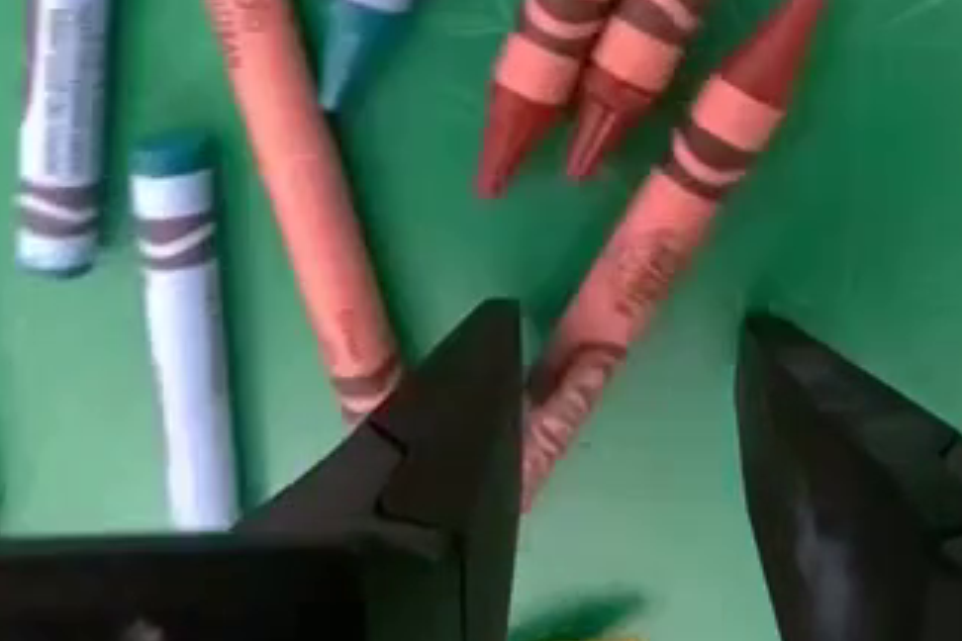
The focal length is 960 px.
TCP vertical move in camera frame for the reddish-brown crayon at (x=678, y=218)	up
the reddish-brown crayon at (x=678, y=218) lateral offset relative to the gripper (cm; use signs: + is left)	-0.3
lens-to-reddish-brown crayon at (x=678, y=218) distance (cm)	9.9
